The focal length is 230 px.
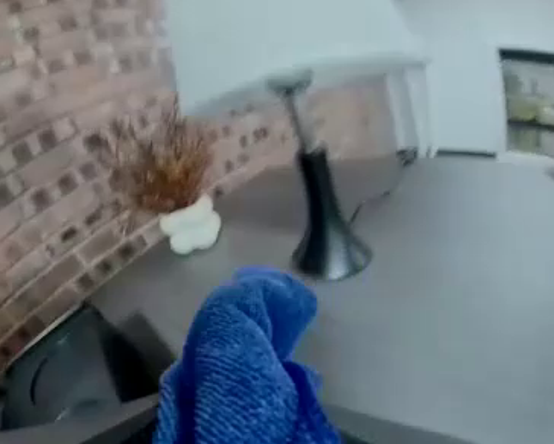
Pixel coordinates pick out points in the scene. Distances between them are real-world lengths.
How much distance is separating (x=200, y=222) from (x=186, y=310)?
0.173 metres

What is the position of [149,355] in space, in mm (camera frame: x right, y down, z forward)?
(-138, 145, 198)

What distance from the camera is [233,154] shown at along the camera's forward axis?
0.870 metres

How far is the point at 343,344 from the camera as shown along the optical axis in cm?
17.4

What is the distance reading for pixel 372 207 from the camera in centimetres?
38.2

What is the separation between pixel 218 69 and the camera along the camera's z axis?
142 millimetres

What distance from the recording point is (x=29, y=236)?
0.347 metres

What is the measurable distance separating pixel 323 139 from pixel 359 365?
4.674 feet

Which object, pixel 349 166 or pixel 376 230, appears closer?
pixel 376 230

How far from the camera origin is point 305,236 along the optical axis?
0.945ft

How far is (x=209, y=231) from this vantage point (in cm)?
39.8

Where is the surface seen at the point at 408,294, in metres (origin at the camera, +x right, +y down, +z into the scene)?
(0.128, 0.062, 0.206)

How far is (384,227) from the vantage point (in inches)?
12.62

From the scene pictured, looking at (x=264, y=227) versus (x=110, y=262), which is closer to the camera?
(x=264, y=227)

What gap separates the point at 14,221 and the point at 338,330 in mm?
666

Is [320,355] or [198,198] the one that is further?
[198,198]

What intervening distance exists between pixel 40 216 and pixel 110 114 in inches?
12.83

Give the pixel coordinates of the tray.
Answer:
(60, 359)
